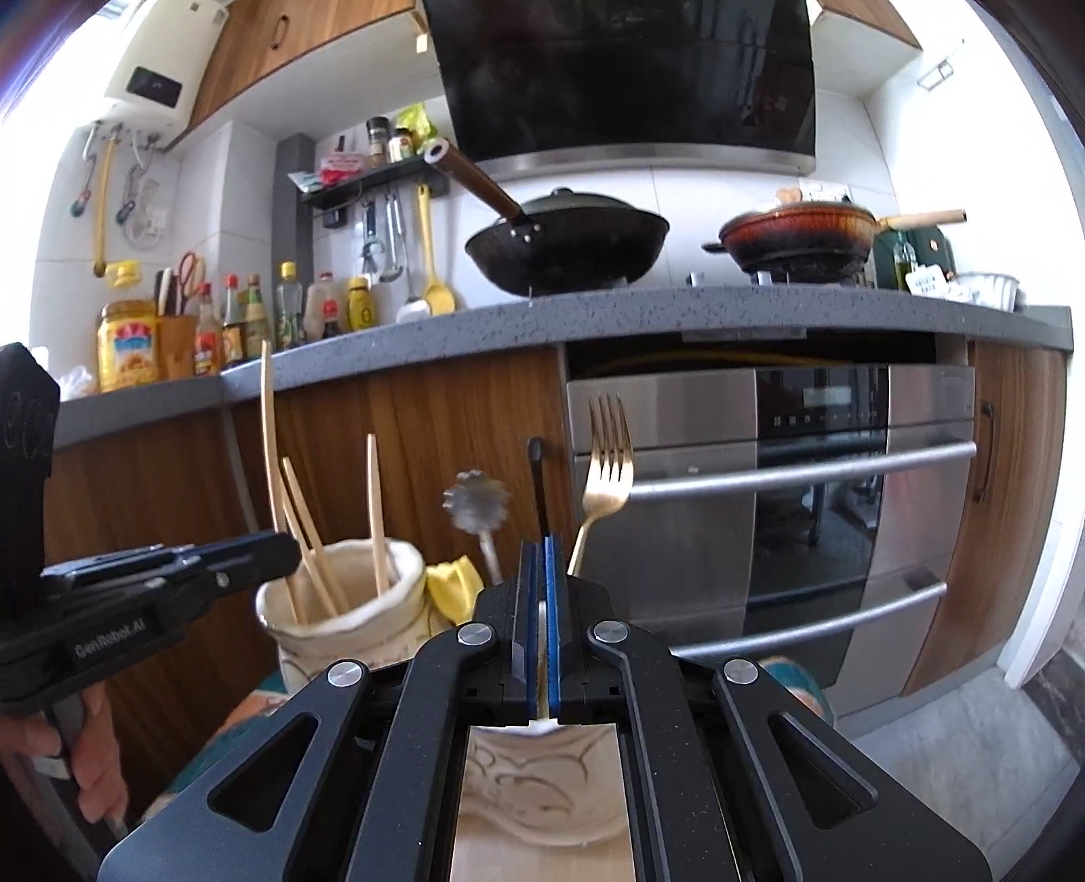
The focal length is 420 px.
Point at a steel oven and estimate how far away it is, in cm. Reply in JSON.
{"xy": [814, 509], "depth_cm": 41.7}
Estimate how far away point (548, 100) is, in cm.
70.3
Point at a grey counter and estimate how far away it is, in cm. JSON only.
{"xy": [679, 313], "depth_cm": 36.3}
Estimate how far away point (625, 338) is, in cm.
44.8
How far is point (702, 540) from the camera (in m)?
0.44
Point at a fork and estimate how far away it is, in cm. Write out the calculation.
Position in the image: (609, 469)
Opposite edges: (585, 485), (629, 491)
Apparent size = √((629 − 585)² + (491 − 485)²) = 44 px
Actual size ≈ 2.2 cm
Depth = focal length × actual size / apparent size = 420 × 2.2 / 44 = 21.0 cm
